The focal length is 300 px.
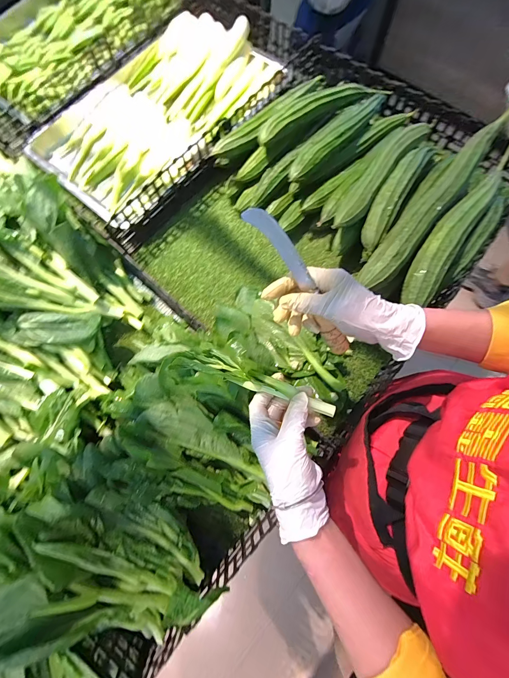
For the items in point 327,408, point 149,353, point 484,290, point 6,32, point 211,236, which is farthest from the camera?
point 484,290

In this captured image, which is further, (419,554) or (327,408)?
(327,408)

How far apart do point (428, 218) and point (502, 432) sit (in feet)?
1.46

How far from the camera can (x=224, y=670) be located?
1.15 meters

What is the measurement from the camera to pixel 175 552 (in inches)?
18.91

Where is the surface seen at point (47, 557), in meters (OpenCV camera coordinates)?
(-0.263, 0.278, 0.367)

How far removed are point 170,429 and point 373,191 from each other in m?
0.57

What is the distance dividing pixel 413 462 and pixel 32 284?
607mm

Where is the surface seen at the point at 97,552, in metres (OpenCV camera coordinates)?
(-0.216, 0.294, 0.399)

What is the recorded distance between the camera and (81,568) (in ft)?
1.27

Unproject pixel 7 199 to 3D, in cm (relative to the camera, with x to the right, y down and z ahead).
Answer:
(-38.1, -21.4, 45.7)

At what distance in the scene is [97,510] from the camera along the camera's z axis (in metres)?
0.42

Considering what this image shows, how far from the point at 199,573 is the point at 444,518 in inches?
16.53

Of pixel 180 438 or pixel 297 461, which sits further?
pixel 180 438

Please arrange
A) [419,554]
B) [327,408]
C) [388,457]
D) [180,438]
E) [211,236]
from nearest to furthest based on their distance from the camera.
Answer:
[419,554] → [327,408] → [388,457] → [180,438] → [211,236]

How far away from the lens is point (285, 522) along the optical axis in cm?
28.8

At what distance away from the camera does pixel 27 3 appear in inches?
36.46

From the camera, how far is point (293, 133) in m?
0.66

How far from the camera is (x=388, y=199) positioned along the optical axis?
562 millimetres

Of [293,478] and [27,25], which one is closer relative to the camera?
[293,478]

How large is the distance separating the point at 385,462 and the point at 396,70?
2584 mm

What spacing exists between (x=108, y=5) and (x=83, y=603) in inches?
58.30

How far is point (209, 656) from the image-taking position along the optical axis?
45.47 inches
